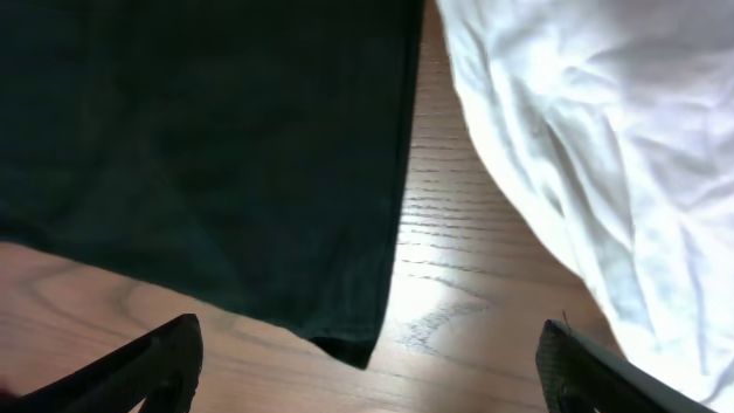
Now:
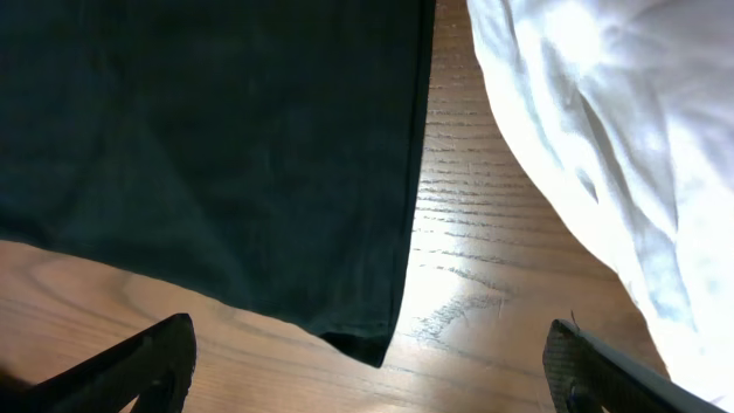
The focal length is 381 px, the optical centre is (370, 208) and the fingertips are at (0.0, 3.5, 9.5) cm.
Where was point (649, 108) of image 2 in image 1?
[605, 136]
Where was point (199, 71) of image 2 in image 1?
[199, 94]
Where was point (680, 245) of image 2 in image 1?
[637, 254]
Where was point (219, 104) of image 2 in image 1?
[217, 124]
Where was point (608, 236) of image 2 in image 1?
[574, 247]
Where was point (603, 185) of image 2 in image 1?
[567, 202]
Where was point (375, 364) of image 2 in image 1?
[363, 367]
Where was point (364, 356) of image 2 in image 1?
[351, 359]
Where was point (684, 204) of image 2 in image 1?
[638, 218]
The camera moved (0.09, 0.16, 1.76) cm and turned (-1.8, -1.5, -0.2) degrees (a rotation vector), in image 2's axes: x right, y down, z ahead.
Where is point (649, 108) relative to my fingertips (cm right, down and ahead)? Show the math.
Same point in image 1: (605, 136)
Lens distortion: small
Without the rotation = (605, 136) rotated by (1.8, 1.5, 0.2) degrees = (621, 123)
Shift in x = 621 − 649 = -28 px
Pixels from centre = 621 − 370 = 251 px
Depth = (focal length × move right − pixels from centre × move ahead) / shift = (381 × 0.09 − 251 × 1.76) / (-28) = (34.29 − 441.76) / (-28) = -407.47 / (-28) = 14.6 cm
Right of the camera = (x − centre x) × depth / focal length = (649 − 370) × 14.6 / 381 = 10.7 cm
Down from the camera = (y − centre y) × depth / focal length = (108 − 208) × 14.6 / 381 = -3.8 cm
From the fingertips = (right, down, depth) − fingertips = (10.7, -3.8, 14.6) − (0.0, 3.5, 9.5) = (10.7, -7.3, 5.1) cm
Would the fingertips close on that exact spot? no
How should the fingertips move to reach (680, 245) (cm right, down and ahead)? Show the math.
Same point in image 1: (637, 254)
Lens distortion: small
Without the rotation = (637, 254) rotated by (1.8, 1.5, 0.2) degrees = (651, 244)
Shift in x = 651 − 680 = -29 px
Pixels from centre = 651 − 370 = 281 px
Depth = (focal length × move right − pixels from centre × move ahead) / shift = (381 × 0.09 − 281 × 1.76) / (-29) = (34.29 − 494.56) / (-29) = -460.27 / (-29) = 15.9 cm
Right of the camera ≈ 13.1 cm
Down from the camera ≈ 1.5 cm
From the fingertips = (right, down, depth) − fingertips = (13.1, 1.5, 15.9) − (0.0, 3.5, 9.5) = (13.1, -2.0, 6.4) cm
Would the fingertips close on that exact spot? no
